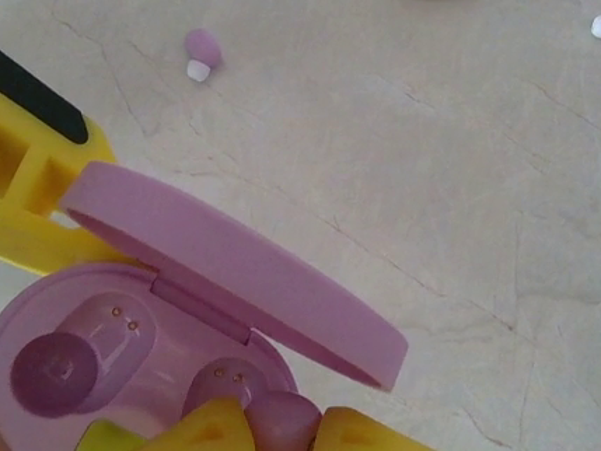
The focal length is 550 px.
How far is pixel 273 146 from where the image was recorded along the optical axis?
289mm

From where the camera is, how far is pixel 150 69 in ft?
0.976

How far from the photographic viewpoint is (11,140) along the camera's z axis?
0.090 metres

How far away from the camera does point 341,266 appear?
27.7 cm

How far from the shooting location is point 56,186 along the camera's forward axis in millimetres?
96

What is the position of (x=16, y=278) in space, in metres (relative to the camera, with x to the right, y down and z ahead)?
(-0.147, 0.027, 0.277)

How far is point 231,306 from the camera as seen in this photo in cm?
9.3

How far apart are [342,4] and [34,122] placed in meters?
0.245

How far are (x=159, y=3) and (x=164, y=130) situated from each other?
0.247ft

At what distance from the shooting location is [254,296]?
0.069 meters

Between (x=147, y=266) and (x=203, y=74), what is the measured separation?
21.4 cm

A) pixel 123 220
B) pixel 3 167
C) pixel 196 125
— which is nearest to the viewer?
pixel 123 220

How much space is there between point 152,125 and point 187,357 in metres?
0.216

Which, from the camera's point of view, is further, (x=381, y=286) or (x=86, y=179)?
(x=381, y=286)

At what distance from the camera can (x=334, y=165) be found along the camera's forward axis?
0.286 meters

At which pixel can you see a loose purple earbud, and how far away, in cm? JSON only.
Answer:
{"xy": [201, 51], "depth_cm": 29.4}

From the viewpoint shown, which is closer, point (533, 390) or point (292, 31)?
point (533, 390)

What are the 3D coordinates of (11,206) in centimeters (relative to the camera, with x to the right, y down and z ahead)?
(-4.8, -0.3, 8.9)
